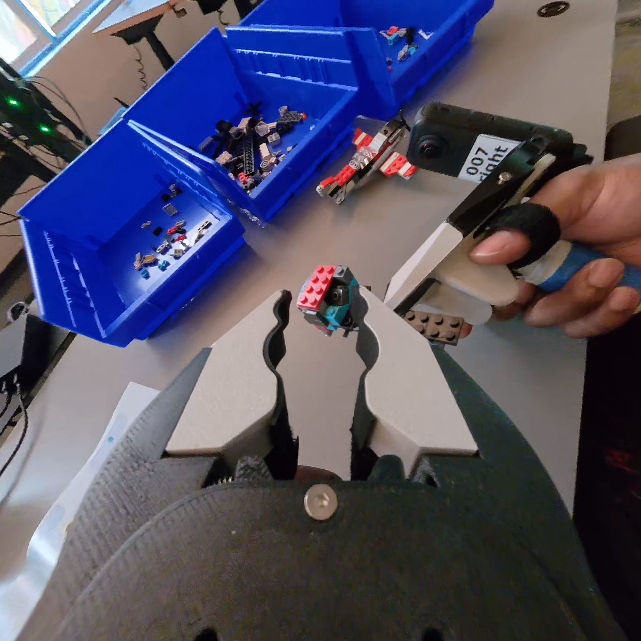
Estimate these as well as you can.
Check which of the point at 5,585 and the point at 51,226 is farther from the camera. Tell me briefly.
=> The farther one is the point at 51,226.
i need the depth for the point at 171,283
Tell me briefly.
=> About 30.9 centimeters from the camera.
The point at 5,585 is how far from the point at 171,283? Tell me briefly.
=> roughly 34.5 centimeters
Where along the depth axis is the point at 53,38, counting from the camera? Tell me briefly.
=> Estimated at 181.9 centimeters.
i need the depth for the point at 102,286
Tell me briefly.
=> About 38.4 centimeters.
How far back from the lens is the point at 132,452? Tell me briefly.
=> The camera is 6.2 centimeters from the point at 132,452.
